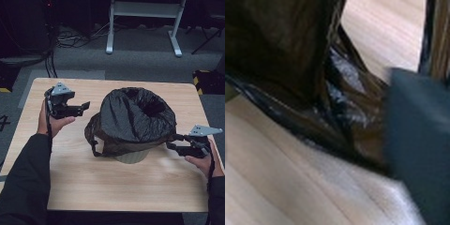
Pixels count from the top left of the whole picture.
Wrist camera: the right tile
Q1. How much distance separates the camera from pixel (x=445, y=46)? In mm, please. Reply in plain English.
A1. The camera's distance to pixel (x=445, y=46) comes out to 106 mm.

Q2. Give the depth of pixel (x=269, y=162) relative to the camera. In mm, please. Reply in plain English.
A2. In this image, the depth of pixel (x=269, y=162) is roughly 169 mm.

Q3. What's the distance to pixel (x=278, y=186) from the camera position? In mm, please. Reply in plain English.
A3. From the viewpoint of this photo, pixel (x=278, y=186) is 163 mm away.

